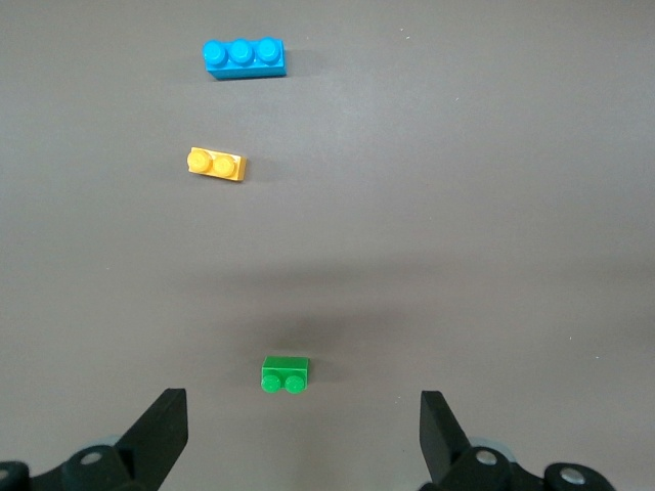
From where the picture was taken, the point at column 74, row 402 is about 59.3 cm away.
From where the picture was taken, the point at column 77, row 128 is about 52.2 cm away.
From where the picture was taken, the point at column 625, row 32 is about 50.9 cm away.
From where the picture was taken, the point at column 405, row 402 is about 59.9 cm away.
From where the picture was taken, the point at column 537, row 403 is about 60.2 cm away.
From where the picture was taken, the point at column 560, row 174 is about 54.0 cm away.
